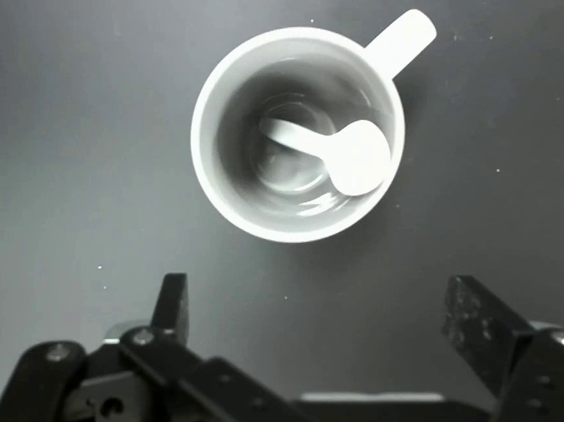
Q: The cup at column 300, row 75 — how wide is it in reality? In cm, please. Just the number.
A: 8.2
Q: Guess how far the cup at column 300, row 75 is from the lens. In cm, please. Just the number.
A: 23.9
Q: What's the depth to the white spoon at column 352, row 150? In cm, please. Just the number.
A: 20.3
